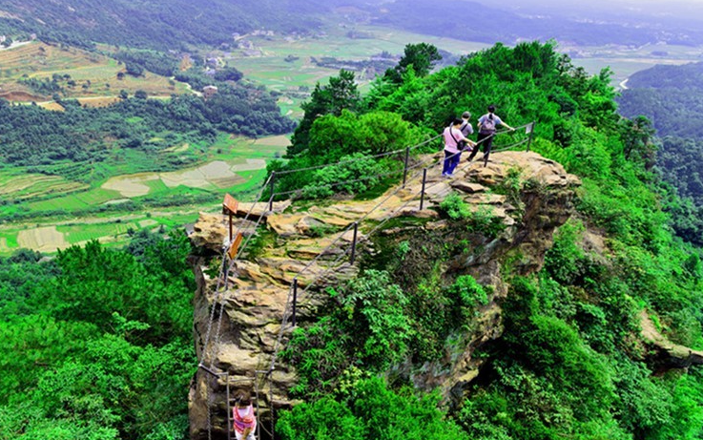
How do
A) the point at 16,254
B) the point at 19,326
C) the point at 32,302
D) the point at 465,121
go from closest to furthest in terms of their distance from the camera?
1. the point at 465,121
2. the point at 19,326
3. the point at 32,302
4. the point at 16,254

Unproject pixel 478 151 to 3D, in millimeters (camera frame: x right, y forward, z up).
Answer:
(3358, 12714, 1818)

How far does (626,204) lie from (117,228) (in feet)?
239

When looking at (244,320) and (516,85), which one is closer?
(244,320)

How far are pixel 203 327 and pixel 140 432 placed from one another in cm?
243

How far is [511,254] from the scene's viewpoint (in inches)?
463

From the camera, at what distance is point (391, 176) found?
43.0ft

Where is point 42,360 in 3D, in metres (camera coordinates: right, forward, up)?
(-7.84, 11.92, -3.55)

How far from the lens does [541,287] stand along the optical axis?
1281cm

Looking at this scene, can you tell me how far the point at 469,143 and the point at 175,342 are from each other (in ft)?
30.3

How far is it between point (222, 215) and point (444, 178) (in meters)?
5.26

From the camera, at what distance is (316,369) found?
753cm

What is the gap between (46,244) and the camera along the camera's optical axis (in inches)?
2688

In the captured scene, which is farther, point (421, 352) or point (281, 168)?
point (281, 168)

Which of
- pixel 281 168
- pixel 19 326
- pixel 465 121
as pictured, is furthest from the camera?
pixel 281 168

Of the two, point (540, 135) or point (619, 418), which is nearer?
point (619, 418)

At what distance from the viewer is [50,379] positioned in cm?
999

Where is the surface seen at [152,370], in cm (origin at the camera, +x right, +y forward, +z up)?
(-458, 1083, -346)

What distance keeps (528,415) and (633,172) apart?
78.2 ft

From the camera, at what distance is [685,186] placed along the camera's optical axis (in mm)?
75075

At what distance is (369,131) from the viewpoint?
15.4m

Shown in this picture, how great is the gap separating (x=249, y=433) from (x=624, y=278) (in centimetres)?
1314

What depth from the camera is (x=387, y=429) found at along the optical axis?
667 centimetres
